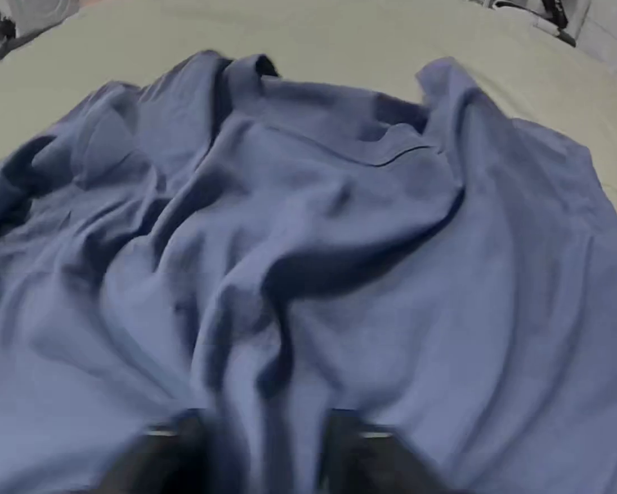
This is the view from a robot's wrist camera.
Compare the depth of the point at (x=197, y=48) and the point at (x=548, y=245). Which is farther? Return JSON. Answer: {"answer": "point at (x=197, y=48)"}
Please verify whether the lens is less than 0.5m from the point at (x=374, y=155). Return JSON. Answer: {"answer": true}
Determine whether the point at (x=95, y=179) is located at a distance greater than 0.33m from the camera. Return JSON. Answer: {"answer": false}
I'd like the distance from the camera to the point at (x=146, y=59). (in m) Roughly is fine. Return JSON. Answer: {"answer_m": 0.30}
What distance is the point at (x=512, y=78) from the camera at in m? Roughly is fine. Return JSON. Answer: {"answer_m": 0.34}
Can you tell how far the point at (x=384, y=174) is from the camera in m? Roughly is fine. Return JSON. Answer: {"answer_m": 0.22}
